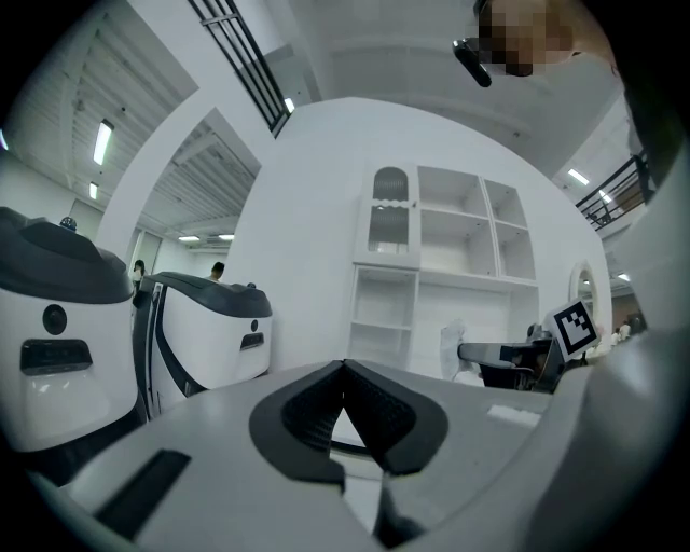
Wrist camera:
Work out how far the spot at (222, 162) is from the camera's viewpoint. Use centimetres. 165.0 centimetres
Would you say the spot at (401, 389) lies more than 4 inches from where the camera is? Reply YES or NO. NO
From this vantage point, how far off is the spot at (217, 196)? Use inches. 95.9 inches
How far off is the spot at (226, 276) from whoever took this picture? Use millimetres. 1215 millimetres
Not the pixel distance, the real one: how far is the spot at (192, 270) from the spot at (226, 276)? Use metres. 5.077 metres
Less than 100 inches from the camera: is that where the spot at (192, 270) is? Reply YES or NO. NO
